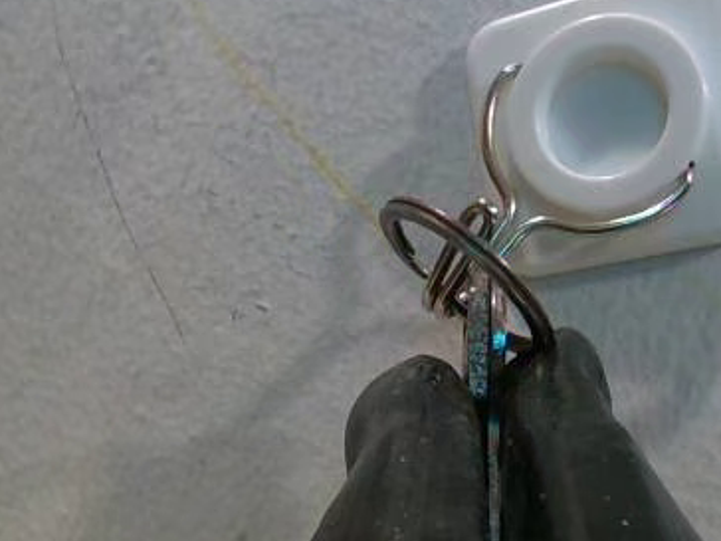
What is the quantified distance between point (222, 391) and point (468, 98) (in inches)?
2.79

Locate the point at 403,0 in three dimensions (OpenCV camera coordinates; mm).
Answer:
(7, -46, 139)

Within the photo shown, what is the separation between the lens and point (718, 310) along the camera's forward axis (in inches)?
4.47

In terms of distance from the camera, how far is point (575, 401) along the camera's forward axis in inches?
3.18

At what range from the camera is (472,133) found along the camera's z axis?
0.424 ft

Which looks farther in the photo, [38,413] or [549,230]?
[38,413]

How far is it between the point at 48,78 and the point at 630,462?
0.496 ft

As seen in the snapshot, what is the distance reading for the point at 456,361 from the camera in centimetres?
13.0

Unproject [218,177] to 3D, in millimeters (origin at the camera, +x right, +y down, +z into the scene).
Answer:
(-27, -18, 156)

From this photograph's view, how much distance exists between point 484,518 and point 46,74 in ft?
0.484

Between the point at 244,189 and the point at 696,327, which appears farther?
the point at 244,189

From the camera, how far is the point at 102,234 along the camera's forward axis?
0.555 ft

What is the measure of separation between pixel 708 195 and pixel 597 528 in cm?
6.4

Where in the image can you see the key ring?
(460,260)

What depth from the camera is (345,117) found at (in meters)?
0.144

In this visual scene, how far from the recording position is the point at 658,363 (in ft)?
0.380

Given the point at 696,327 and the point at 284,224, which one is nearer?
the point at 696,327

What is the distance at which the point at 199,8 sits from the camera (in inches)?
6.27
